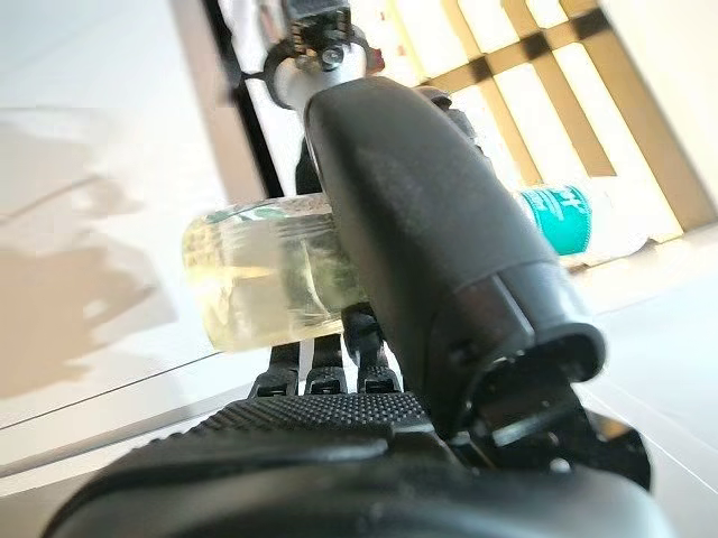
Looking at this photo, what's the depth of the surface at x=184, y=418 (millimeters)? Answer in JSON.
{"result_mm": 362}
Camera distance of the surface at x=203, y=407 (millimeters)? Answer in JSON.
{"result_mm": 357}
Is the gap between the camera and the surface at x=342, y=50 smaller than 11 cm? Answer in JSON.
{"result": false}
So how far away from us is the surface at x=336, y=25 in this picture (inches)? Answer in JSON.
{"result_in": 7.2}
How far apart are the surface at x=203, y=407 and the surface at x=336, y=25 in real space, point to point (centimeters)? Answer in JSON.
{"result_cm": 35.9}
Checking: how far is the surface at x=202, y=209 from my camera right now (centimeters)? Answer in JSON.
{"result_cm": 38.4}
